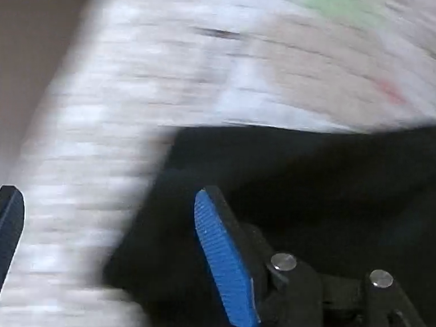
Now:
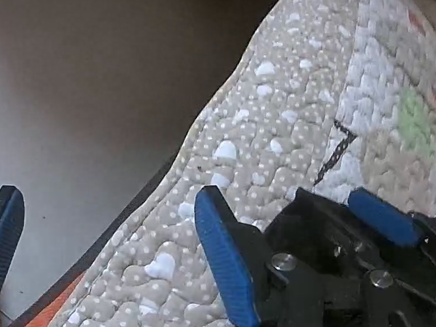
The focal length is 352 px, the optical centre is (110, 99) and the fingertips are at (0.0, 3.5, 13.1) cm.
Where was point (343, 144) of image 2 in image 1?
[236, 52]
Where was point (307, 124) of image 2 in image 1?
[180, 48]
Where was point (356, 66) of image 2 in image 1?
out of view
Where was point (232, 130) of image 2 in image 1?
[86, 90]
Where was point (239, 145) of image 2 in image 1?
[102, 103]
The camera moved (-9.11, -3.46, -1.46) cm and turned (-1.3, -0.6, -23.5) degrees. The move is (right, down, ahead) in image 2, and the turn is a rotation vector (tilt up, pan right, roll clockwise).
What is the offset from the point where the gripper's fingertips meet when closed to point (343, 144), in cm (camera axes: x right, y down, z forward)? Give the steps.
Same point in image 1: (236, 52)
Lens distortion: too large to triangulate
Depth by eye ~ 22.2 cm
Right of the camera ~ 17.6 cm
Down from the camera ~ 3.4 cm
Offset = (right, down, depth) - fingertips = (17.6, 3.4, 22.2) - (0.0, 3.5, 13.1) = (17.6, -0.1, 9.1) cm
Would the fingertips close on that exact spot? no
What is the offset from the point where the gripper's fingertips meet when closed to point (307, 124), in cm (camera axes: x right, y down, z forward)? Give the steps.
Same point in image 1: (180, 48)
Lens distortion: too large to triangulate
Depth by eye ~ 23.2 cm
Right of the camera ~ 14.7 cm
Down from the camera ~ 1.8 cm
Offset = (right, down, depth) - fingertips = (14.7, 1.8, 23.2) - (0.0, 3.5, 13.1) = (14.7, -1.7, 10.1) cm
Would the fingertips close on that exact spot? no
